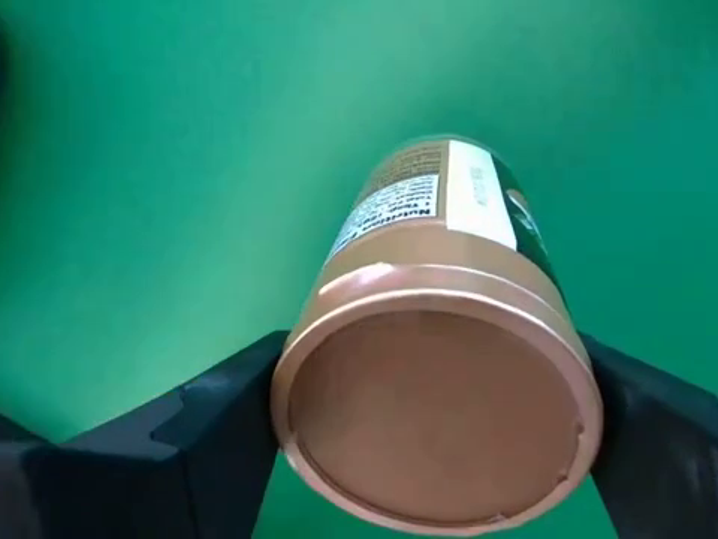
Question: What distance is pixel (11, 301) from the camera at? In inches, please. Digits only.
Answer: 10.4

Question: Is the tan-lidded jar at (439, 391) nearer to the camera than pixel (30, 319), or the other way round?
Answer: tan-lidded jar at (439, 391)

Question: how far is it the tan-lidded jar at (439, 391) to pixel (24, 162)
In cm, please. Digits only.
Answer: 24.8

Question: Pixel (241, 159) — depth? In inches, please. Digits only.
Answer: 9.2

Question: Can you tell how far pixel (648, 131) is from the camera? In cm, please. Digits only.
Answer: 20.3

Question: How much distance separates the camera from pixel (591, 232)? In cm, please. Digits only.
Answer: 21.8

